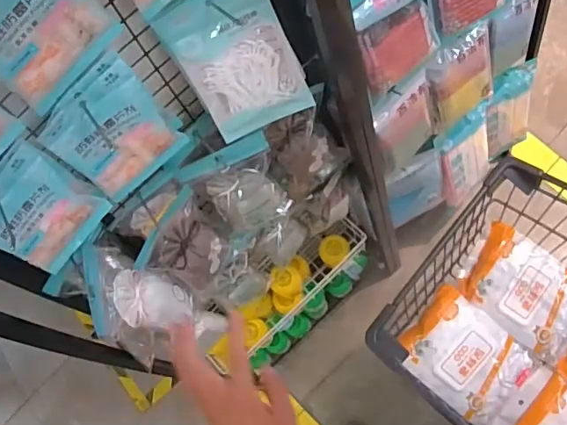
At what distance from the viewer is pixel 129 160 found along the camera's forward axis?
623 millimetres

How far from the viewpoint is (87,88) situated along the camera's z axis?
53.4 cm

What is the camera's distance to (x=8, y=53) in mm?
437

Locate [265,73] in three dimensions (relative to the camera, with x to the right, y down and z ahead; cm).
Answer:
(-2.3, -16.0, 61.3)

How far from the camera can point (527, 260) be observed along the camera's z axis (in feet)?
2.89

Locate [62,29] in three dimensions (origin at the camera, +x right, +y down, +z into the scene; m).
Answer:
(-0.218, -0.167, 0.467)

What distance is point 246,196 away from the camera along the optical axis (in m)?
0.73

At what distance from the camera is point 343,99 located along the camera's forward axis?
0.72 meters

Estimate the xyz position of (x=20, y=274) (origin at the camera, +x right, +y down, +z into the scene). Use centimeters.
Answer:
(-34.1, 8.3, 63.4)

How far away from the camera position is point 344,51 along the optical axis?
0.61 meters

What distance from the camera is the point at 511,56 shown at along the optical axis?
3.239 feet

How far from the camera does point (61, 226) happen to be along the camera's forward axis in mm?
604
